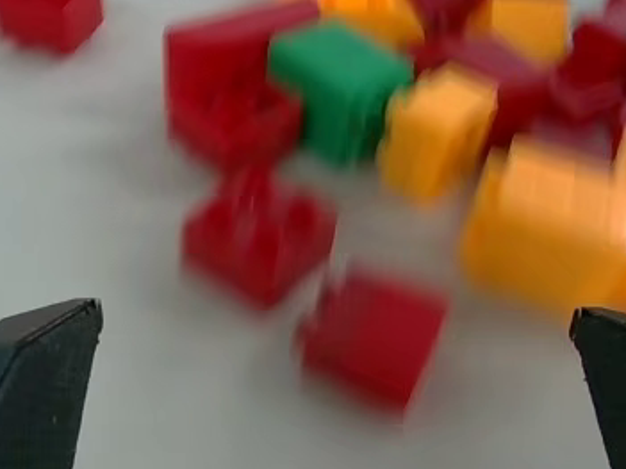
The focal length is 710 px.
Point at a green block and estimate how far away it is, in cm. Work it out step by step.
Pixel: (346, 77)
Opposite edges: (270, 58), (381, 117)
Apparent size = sqrt((381 - 270)^2 + (117 - 58)^2) = 126 px
True size: about 4.1 cm
Distance from the camera = focal length * true size / apparent size = 710 * 4.1 / 126 = 23.1 cm
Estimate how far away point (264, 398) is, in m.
0.160
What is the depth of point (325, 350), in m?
0.156
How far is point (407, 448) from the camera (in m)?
0.152
